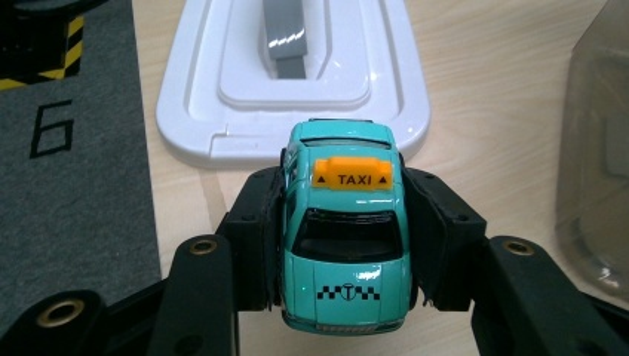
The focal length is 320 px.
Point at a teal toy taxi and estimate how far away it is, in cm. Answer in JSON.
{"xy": [344, 229], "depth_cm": 8.7}
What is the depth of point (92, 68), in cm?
108.5
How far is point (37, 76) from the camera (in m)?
1.057
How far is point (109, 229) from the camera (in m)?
0.804
